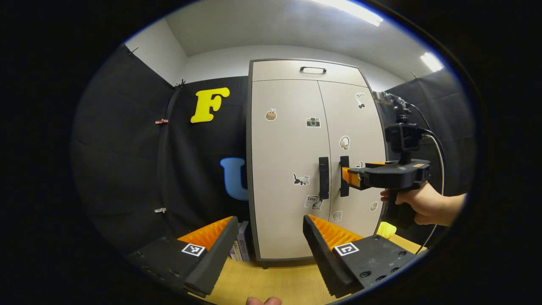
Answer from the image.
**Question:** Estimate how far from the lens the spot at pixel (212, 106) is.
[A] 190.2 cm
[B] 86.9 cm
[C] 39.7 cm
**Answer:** B

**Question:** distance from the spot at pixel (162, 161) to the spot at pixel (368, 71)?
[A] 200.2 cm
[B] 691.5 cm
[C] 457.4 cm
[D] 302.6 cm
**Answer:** D

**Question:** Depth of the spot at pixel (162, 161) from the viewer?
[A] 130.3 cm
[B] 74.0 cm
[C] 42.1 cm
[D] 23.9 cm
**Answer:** B

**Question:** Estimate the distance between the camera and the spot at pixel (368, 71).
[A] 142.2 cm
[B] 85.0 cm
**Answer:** A

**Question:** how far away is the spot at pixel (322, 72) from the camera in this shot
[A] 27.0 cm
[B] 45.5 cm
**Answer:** B

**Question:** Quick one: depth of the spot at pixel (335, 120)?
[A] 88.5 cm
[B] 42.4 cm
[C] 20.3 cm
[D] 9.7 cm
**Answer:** B

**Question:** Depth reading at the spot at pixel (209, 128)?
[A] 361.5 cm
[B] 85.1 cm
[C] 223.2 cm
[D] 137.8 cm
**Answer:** B

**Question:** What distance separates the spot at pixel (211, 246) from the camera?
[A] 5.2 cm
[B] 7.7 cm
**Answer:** B

